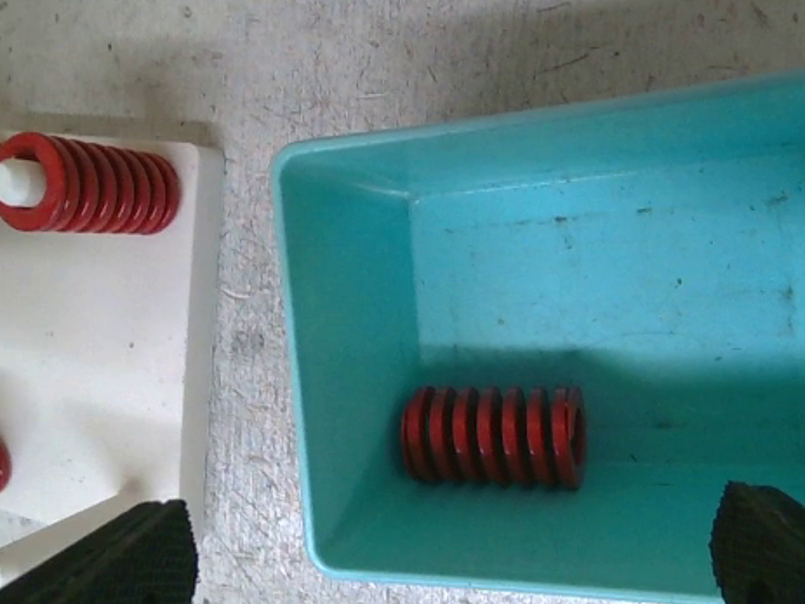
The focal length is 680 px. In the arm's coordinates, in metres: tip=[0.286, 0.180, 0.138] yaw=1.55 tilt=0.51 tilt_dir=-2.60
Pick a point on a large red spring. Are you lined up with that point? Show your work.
Large red spring: pixel (468, 434)
Going straight down, the gripper lands at: (551, 392)
Offset right in the picture ≈ -0.023 m
Offset up in the picture ≈ -0.012 m
Picture right, in the arm's axes = (cos(yaw), sin(yaw)) = (cos(1.55), sin(1.55)) = (0.021, 1.000)
Picture up, in the arm's axes = (-sin(yaw), cos(yaw)) = (-1.000, 0.021)
Move = offset right × picture right + offset up × picture up = -0.023 × (0.021, 1.000) + (-0.012) × (-1.000, 0.021) = (0.012, -0.023) m
New position = tip + move = (0.286, 0.180) + (0.012, -0.023) = (0.298, 0.157) m
Distance to move = √(0.012² + (-0.023)²) = 0.026 m
Lined up (within 0.02 m)? 0.026 ≥ 0.02, so no
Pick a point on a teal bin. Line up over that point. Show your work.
Teal bin: pixel (736, 260)
Going straight down, the gripper lands at: (551, 392)
Offset right in the picture ≈ 0.051 m
Offset up in the picture ≈ 0.038 m
Picture right, in the arm's axes = (cos(yaw), sin(yaw)) = (cos(1.55), sin(1.55)) = (0.021, 1.000)
Picture up, in the arm's axes = (-sin(yaw), cos(yaw)) = (-1.000, 0.021)
Move = offset right × picture right + offset up × picture up = 0.051 × (0.021, 1.000) + 0.038 × (-1.000, 0.021) = (-0.037, 0.052) m
New position = tip + move = (0.286, 0.180) + (-0.037, 0.052) = (0.249, 0.232) m
Distance to move = √((-0.037)² + 0.052²) = 0.064 m
Lined up to begin with (within 0.02 m)? 0.064 ≥ 0.02, so no
